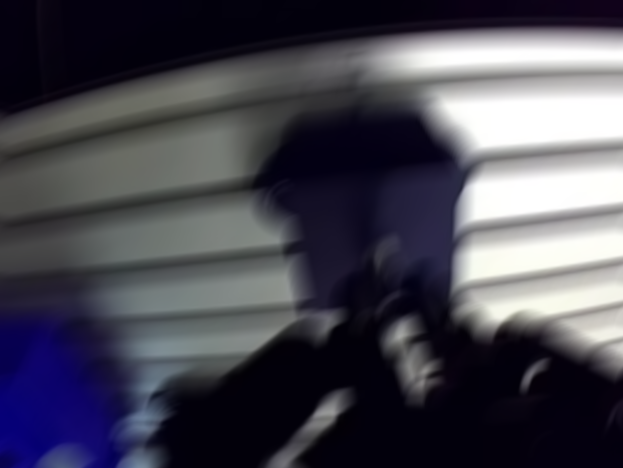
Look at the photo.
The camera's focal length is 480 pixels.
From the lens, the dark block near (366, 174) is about 18.9 cm away.
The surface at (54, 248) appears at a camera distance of 29.4 cm.
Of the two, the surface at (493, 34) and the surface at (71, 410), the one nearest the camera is the surface at (493, 34).
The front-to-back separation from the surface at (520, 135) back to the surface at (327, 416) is 15.6 cm.
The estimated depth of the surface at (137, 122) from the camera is 25.1 cm.
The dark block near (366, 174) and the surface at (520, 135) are 11.7 cm apart.
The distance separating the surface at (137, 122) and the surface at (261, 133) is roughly 7.2 cm.
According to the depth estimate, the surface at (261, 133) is 25.0 cm from the camera.
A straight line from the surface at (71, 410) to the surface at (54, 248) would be 14.0 cm long.
